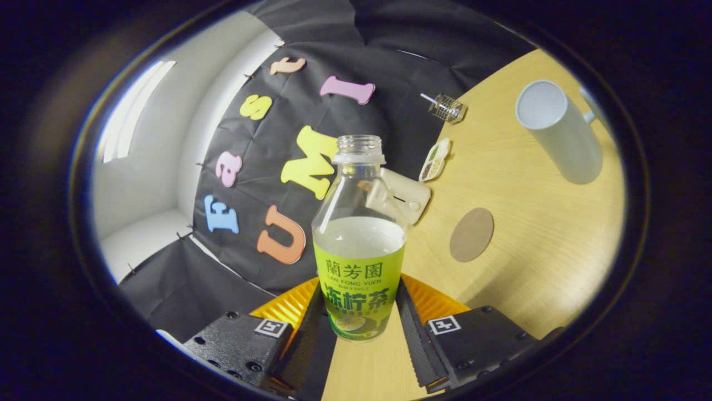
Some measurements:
- the bottle near column 359, row 223 depth (from camera) (metres): 0.095
- Euclidean distance the bottle near column 359, row 223 to pixel column 338, row 97 (metres): 0.942
- closer to camera (pixel column 338, row 97 vs pixel column 446, row 240): pixel column 446, row 240
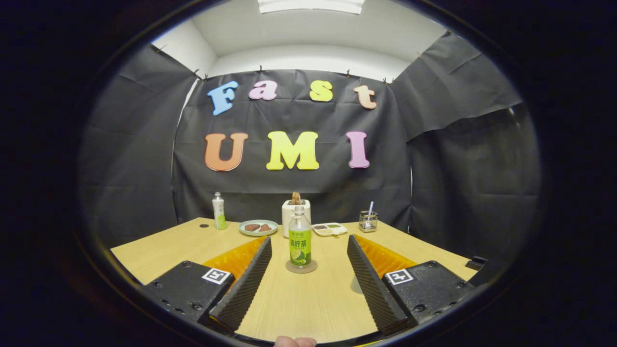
- the bottle near column 300, row 236 depth (from camera) (metres): 0.377
- Euclidean distance the bottle near column 300, row 236 to the coaster near column 301, row 269 (metres): 0.114
- closer to camera (the coaster near column 301, row 269 vs pixel column 325, row 64): coaster near column 301, row 269
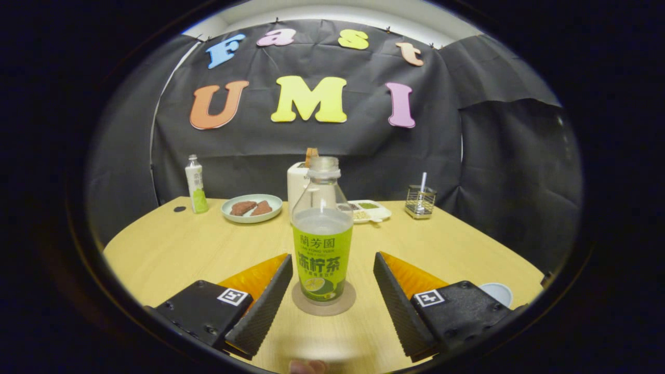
- the white box-like appliance near column 298, row 187 depth (from camera) (metres): 0.394
- Euclidean distance the white box-like appliance near column 298, row 187 to the round coaster near column 324, row 309 (metres): 0.305
- closer to camera (the round coaster near column 324, row 309 vs the small divided white dish near column 370, row 210): round coaster
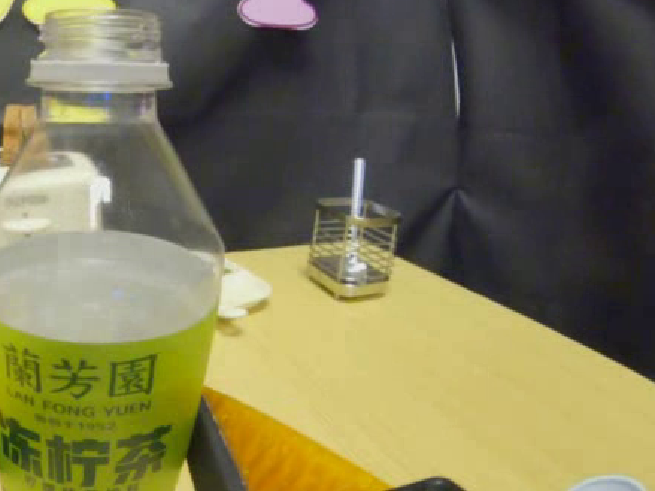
- the white toaster near column 8, row 206 depth (from camera) (metres): 0.082
- Euclidean distance pixel column 108, row 338 to the white toaster near column 8, row 206 (metres): 0.038
